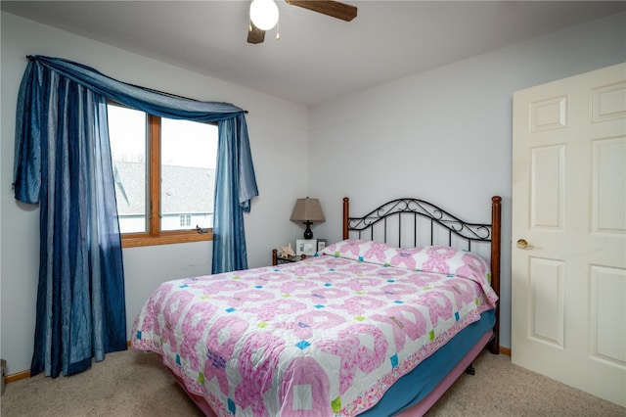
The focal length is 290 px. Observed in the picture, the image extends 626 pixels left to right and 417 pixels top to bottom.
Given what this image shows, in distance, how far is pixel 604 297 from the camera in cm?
189

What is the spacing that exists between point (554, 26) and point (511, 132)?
783mm

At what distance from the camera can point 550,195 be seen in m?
2.11

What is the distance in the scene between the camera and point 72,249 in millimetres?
2248

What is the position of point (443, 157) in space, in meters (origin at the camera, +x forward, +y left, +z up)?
(2.83, -1.26, 0.50)

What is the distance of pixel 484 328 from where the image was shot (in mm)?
2213

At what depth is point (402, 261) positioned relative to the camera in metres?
2.61

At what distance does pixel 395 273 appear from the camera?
241cm

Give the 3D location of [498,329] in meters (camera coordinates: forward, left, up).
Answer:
(2.46, -1.56, -1.02)

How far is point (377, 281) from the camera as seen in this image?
2.16 metres

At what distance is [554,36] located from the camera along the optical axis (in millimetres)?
2252

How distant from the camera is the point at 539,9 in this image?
199cm

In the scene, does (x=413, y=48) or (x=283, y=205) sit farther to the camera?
(x=283, y=205)

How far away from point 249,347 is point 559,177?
2.32 metres

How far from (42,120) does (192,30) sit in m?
1.30

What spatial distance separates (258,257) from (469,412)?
2520mm

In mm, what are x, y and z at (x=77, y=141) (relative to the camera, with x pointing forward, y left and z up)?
(2293, 1847, 526)

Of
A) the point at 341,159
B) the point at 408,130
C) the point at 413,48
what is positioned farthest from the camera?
the point at 341,159

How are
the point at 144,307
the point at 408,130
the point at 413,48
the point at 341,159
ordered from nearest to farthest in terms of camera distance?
the point at 144,307 < the point at 413,48 < the point at 408,130 < the point at 341,159

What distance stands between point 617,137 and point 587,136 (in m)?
0.14

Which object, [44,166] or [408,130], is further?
[408,130]

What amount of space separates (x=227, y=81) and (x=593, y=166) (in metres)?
3.31

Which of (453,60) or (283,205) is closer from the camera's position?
(453,60)
